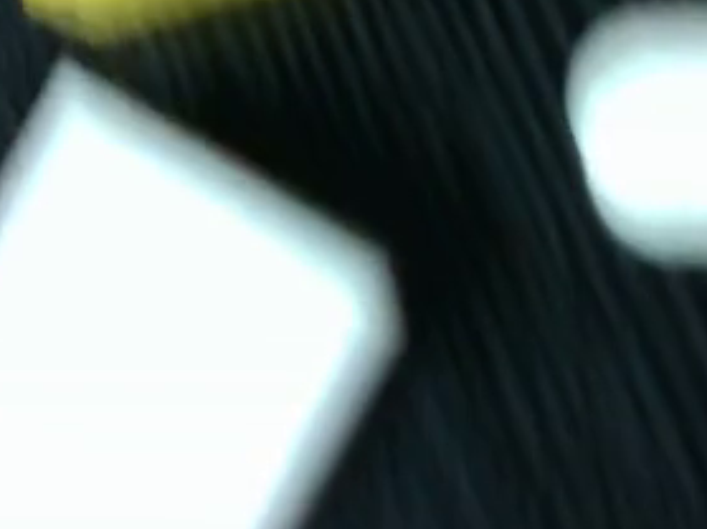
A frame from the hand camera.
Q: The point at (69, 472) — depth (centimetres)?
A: The distance between the lens and the point at (69, 472) is 18.4 centimetres.
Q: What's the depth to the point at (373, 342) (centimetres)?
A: From the viewpoint of this photo, the point at (373, 342) is 20.4 centimetres away.
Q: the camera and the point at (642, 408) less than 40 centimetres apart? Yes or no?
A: Yes
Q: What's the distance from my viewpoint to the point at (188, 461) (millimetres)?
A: The point at (188, 461) lies at roughly 184 millimetres from the camera.
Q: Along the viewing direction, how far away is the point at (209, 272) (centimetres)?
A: The depth of the point at (209, 272) is 18.6 centimetres.
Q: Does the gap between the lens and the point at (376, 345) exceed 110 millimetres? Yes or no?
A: Yes
